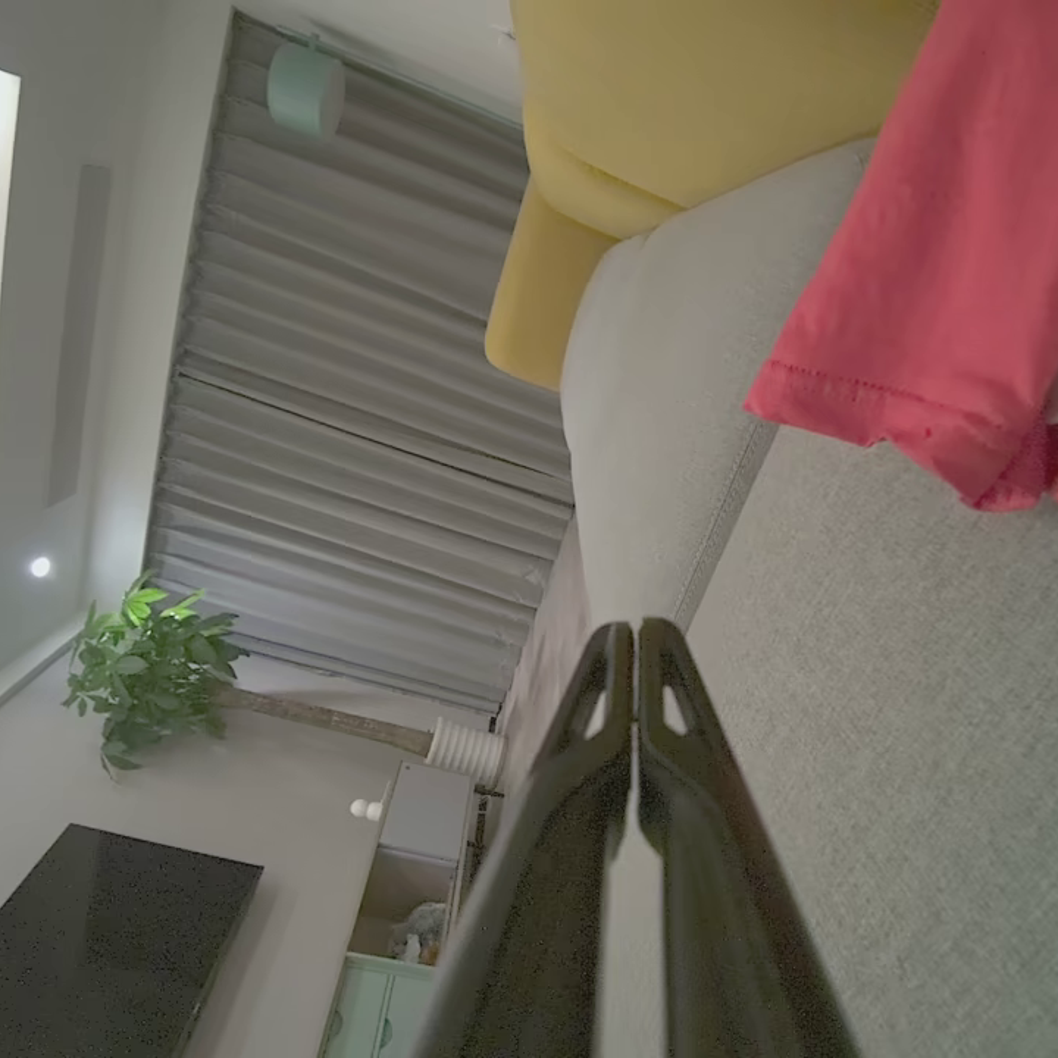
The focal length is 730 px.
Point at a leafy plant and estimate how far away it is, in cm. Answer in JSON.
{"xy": [147, 673], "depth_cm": 297.2}
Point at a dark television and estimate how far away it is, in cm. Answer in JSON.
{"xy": [81, 974], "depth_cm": 215.7}
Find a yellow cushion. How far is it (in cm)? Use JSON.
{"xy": [551, 259], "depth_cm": 259.0}
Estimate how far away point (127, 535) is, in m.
3.605
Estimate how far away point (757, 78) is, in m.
0.569
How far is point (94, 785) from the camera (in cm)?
286.0
